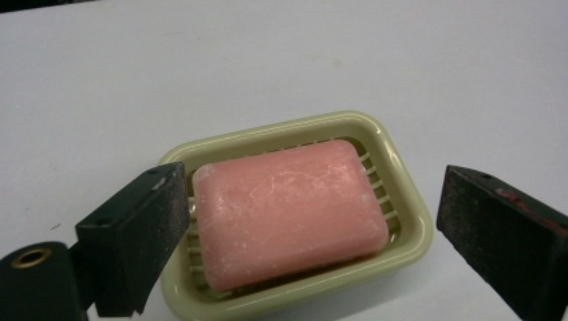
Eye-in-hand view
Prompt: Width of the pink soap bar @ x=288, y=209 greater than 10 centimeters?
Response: No

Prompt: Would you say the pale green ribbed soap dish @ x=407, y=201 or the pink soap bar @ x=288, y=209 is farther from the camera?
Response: The pale green ribbed soap dish

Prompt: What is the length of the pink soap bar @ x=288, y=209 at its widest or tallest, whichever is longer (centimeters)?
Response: 7.4 centimeters

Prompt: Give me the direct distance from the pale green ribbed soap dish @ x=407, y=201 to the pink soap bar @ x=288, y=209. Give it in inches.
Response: 2.4 inches

